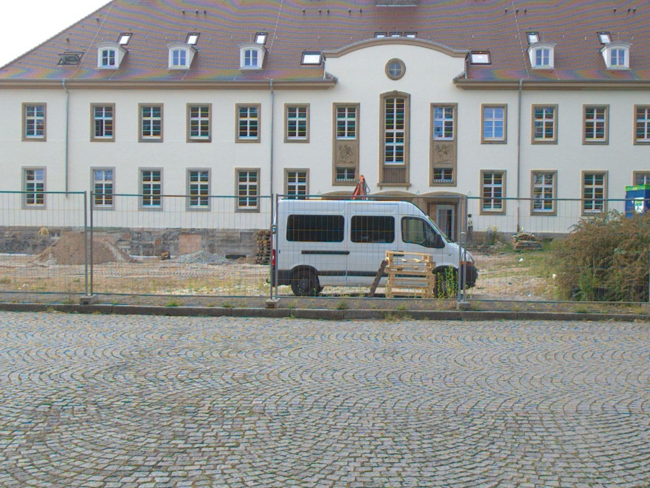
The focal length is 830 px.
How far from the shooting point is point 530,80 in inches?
1878

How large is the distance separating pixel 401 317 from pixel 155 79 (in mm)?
38350

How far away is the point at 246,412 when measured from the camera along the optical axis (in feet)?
22.7

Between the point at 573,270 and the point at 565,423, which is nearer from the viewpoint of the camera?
the point at 565,423

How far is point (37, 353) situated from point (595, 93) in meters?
43.8

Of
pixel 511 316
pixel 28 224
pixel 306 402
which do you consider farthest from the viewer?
pixel 28 224

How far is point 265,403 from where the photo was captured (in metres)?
7.18

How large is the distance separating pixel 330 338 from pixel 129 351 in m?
2.67

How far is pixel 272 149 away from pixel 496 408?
43.3m

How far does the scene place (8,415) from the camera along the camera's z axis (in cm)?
666

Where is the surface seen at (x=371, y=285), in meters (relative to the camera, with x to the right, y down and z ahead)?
(1.17, 1.00, 20.86)

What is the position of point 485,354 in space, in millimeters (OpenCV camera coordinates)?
(1942, 1277, 9951)

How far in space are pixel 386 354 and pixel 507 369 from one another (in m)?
1.51

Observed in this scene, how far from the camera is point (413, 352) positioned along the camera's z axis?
33.0ft

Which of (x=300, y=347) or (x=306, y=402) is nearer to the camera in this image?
(x=306, y=402)

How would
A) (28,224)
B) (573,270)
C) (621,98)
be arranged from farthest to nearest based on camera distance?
1. (28,224)
2. (621,98)
3. (573,270)

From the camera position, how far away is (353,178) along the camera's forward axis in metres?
49.4

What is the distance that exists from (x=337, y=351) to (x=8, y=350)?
3908 millimetres

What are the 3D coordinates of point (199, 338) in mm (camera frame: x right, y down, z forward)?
(-1711, 1221, 11313)

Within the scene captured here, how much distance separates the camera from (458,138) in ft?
160

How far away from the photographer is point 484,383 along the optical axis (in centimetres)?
812

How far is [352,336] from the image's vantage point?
11.4 metres

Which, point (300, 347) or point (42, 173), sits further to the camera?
point (42, 173)
